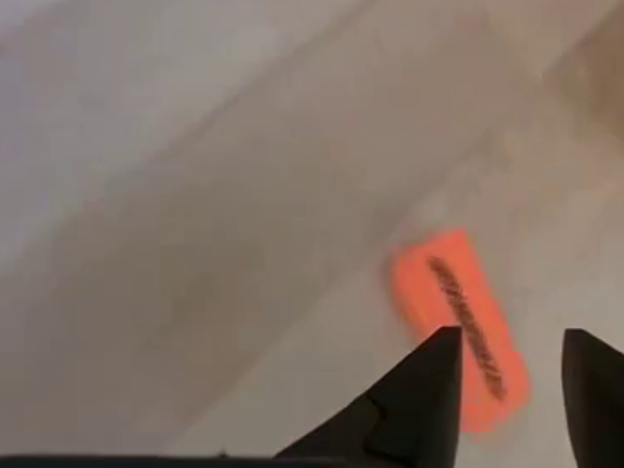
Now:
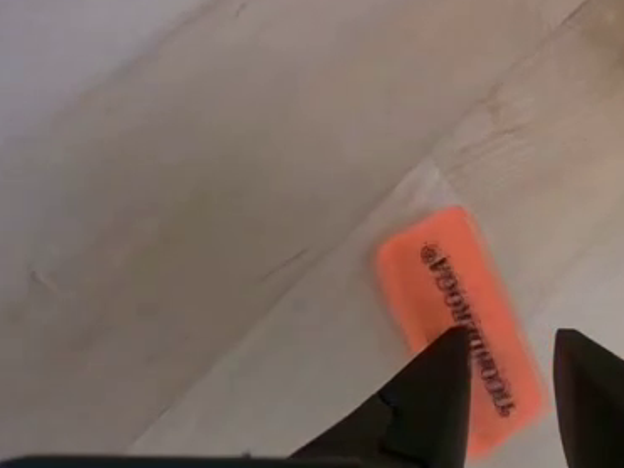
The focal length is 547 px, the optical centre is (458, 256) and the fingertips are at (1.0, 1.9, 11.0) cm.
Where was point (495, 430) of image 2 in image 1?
[489, 413]
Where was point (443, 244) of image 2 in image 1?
[446, 258]
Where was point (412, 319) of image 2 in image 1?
[421, 319]
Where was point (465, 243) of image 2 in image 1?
[464, 258]
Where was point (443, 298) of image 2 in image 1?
[446, 302]
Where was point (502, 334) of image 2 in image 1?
[496, 331]
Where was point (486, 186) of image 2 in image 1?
[482, 211]
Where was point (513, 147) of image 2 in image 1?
[504, 181]
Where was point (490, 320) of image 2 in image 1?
[486, 320]
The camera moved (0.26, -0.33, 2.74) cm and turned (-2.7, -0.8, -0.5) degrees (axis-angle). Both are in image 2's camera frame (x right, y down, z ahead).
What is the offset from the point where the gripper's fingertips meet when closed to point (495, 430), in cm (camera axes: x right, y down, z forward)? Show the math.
In image 1: (489, 413)
Lens distortion: small
Corrected for the turn = (489, 413) rotated by (2.7, 0.8, 0.5) degrees = (495, 386)
Parallax in y = 386 - 430 = -44 px
Pixels from centre = 386 - 256 = 130 px
Depth = (focal length · move down - pixels from centre · move ahead) / parallax = (547 · (-0.33) - 130 · 2.74) / (-44) = (-180.51 - 356.2) / (-44) = -536.71 / (-44) = 12.2 cm
Right of the camera = (x - centre x) · depth / focal length = (495 - 458) · 12.2 / 547 = 0.8 cm
Down from the camera = (y - centre y) · depth / focal length = (430 - 256) · 12.2 / 547 = 3.9 cm
Offset = (right, down, depth) - fingertips = (0.8, 3.9, 12.2) - (1.0, 1.9, 11.0) = (-0.2, 2.0, 1.2) cm
Between the fingers? no
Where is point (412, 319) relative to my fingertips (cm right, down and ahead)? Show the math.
In image 1: (421, 319)
Lens distortion: small
Corrected for the turn = (421, 319) rotated by (2.7, 0.8, 0.5) degrees = (428, 293)
Parallax in y = 293 - 319 = -26 px
Pixels from centre = 293 - 256 = 37 px
Depth = (focal length · move down - pixels from centre · move ahead) / parallax = (547 · (-0.33) - 37 · 2.74) / (-26) = (-180.51 - 101.38) / (-26) = -281.89 / (-26) = 10.8 cm
Right of the camera = (x - centre x) · depth / focal length = (412 - 458) · 10.8 / 547 = -0.9 cm
Down from the camera = (y - centre y) · depth / focal length = (319 - 256) · 10.8 / 547 = 1.2 cm
Offset = (right, down, depth) - fingertips = (-0.9, 1.2, 10.8) - (1.0, 1.9, 11.0) = (-1.9, -0.7, -0.2) cm
Between the fingers? yes
